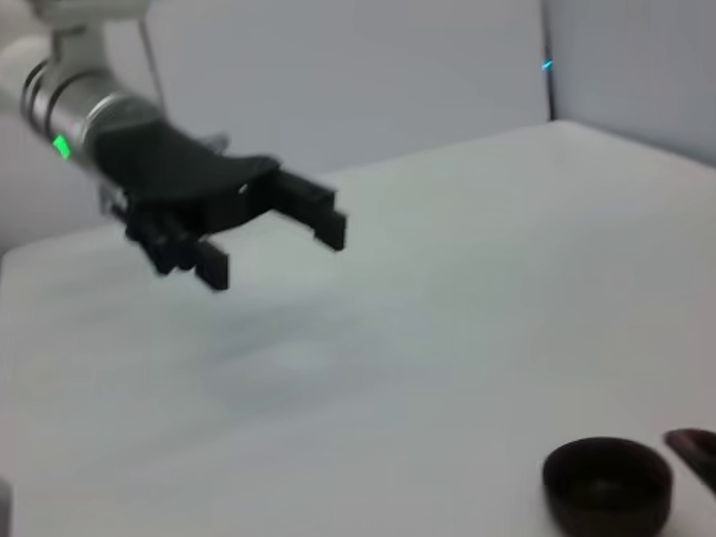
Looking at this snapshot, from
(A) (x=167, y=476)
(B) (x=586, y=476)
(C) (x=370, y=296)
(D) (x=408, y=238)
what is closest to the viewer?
(B) (x=586, y=476)

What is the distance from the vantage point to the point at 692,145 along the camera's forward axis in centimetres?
82.5

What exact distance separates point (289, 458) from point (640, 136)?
1.837 ft

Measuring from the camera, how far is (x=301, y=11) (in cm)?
87.8

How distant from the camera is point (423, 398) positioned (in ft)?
1.671

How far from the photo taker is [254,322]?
0.631 metres

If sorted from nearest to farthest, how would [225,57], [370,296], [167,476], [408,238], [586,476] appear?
[586,476] < [167,476] < [370,296] < [408,238] < [225,57]

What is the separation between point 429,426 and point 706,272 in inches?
9.47

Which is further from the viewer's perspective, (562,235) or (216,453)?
(562,235)

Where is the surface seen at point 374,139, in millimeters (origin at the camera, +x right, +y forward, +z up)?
(17, 948, 132)

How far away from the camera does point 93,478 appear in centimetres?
47.8

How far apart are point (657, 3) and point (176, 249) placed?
1.750 feet

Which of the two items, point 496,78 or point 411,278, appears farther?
point 496,78

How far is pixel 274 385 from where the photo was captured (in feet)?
1.786

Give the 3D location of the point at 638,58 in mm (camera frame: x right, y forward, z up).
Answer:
(254, 856, 191)

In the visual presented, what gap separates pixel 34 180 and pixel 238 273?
0.249m

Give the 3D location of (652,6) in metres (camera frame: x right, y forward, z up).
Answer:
(0.254, 0.816, 0.226)

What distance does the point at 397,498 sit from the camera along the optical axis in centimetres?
43.1

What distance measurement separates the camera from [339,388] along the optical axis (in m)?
0.532

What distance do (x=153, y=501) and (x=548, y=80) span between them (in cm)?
69.5

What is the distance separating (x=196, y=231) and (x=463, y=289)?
22.1cm

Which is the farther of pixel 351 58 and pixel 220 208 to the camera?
pixel 351 58

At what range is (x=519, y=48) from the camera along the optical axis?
967 mm
